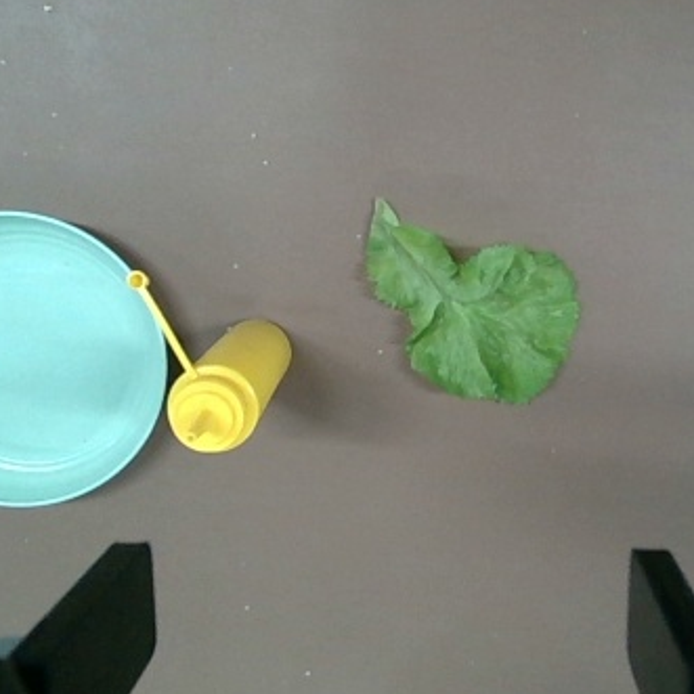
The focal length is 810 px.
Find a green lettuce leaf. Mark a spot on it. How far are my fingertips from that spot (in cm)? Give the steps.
Where the fingertips would meet: pixel (398, 567), depth ≈ 16.4 cm
Green lettuce leaf: pixel (495, 315), depth ≈ 56.3 cm
Ahead = object depth - fingertip depth = 56.3 - 16.4 = 39.9 cm
Right of the fingertips ≈ 4.1 cm
Down from the fingertips ≈ -3.0 cm
Total distance = sqrt(ahead^2 + right^2 + down^2) = sqrt(39.9^2 + 4.1^2 + (-3.0)^2) = 40.2 cm
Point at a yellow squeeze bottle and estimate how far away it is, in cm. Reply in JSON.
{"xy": [221, 395], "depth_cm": 41.2}
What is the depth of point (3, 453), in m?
0.554
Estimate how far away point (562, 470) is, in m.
0.586
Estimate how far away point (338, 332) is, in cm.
56.6
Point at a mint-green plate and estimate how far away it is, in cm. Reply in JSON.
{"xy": [11, 351], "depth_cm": 54.9}
